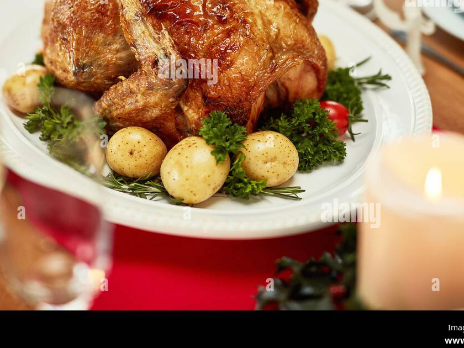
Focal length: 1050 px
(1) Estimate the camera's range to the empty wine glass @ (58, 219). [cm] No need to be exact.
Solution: 67
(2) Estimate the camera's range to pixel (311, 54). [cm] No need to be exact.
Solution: 87
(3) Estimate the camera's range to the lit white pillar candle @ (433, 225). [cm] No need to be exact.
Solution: 61
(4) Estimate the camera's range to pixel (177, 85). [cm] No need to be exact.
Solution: 83
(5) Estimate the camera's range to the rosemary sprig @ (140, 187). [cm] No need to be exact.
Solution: 82
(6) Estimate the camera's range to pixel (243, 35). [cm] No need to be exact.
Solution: 84
